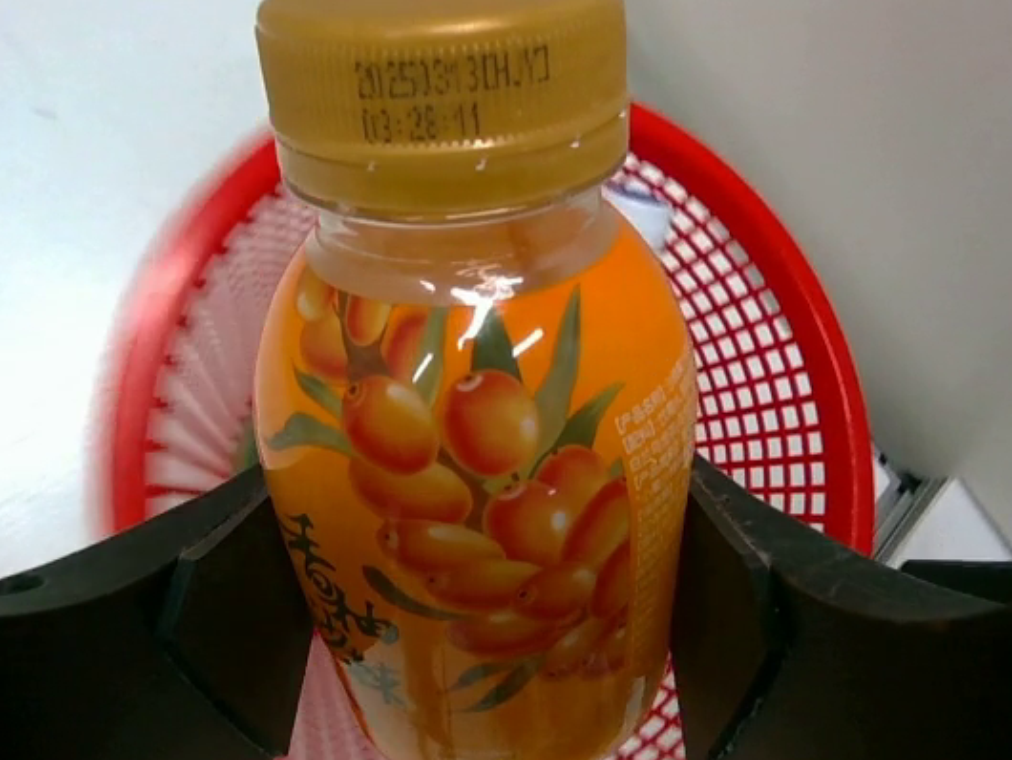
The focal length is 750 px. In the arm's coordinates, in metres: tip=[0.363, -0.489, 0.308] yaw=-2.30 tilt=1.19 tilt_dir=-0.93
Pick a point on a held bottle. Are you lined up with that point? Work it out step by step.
Held bottle: pixel (480, 440)
Going straight down, the gripper lands at: (493, 452)
Error right in the image ≈ -0.028 m
Error up in the image ≈ -0.009 m
Image right, in the arm's axes = (cos(yaw), sin(yaw)) = (cos(-2.30), sin(-2.30)) = (-0.666, -0.746)
Image up, in the arm's axes = (-sin(yaw), cos(yaw)) = (0.746, -0.666)
Move = error right * image right + error up * image up = -0.028 * (-0.666, -0.746) + (-0.009) * (0.746, -0.666) = (0.012, 0.027) m
New position = tip + move = (0.363, -0.489) + (0.012, 0.027) = (0.375, -0.462) m
Length of the move = sqrt(0.012^2 + 0.027^2) = 0.030 m
Lined up (within 0.02 m)? 0.030 >= 0.02, so no
